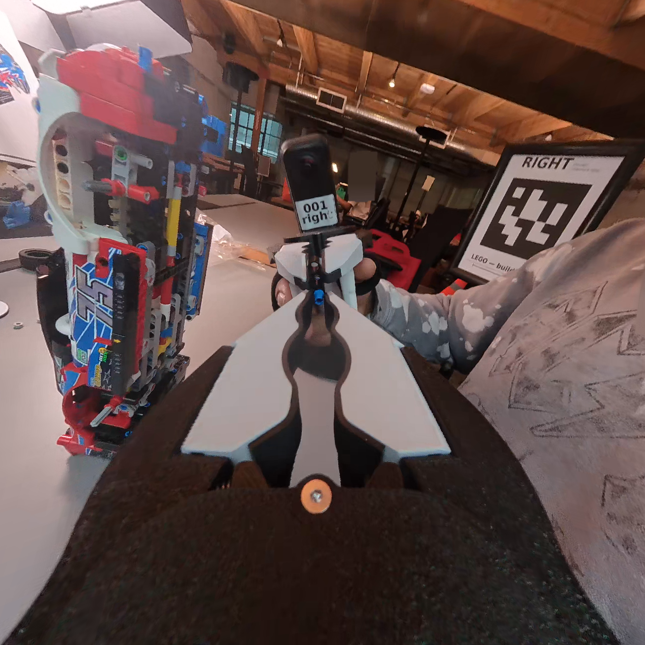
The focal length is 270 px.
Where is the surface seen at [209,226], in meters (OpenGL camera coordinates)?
(-0.101, 0.085, -0.241)

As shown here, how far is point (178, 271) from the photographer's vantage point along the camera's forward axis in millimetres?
215

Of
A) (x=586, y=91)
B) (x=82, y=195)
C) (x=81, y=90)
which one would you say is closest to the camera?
(x=81, y=90)

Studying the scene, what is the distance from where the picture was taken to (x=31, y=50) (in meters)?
0.452

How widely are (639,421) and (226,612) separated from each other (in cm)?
24.2

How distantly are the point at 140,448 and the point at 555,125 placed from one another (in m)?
6.665

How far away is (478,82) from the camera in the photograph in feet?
11.332

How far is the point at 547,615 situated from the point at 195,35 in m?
7.568

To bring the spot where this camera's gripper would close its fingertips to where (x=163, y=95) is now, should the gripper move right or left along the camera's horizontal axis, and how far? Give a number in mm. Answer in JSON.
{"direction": "left", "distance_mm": 75}

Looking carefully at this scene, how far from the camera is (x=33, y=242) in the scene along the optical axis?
50.5 cm

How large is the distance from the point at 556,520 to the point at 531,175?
656 millimetres

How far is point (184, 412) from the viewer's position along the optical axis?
0.237ft

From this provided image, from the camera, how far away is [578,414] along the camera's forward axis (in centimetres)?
19.3

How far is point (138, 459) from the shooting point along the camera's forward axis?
61mm

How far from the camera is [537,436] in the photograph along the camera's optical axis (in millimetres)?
209

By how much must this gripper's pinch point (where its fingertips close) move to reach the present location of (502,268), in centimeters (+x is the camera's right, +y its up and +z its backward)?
(41.1, 11.0, -46.6)

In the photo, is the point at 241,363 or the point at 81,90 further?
the point at 81,90

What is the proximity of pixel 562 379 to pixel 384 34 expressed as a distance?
4.701 metres

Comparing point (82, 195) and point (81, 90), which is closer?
point (81, 90)

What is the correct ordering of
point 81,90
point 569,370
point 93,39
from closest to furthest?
point 81,90, point 569,370, point 93,39

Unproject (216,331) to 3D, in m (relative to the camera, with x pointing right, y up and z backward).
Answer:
(-0.166, -0.014, -0.424)

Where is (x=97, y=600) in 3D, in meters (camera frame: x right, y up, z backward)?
(-0.033, -0.041, -0.040)

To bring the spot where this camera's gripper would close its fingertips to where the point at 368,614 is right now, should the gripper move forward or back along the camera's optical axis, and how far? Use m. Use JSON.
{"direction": "back", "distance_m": 0.114}

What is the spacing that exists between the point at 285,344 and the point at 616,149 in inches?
27.41

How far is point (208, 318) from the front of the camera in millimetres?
448

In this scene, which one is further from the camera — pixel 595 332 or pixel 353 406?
pixel 595 332

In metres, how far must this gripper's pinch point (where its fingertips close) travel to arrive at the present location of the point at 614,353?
0.220
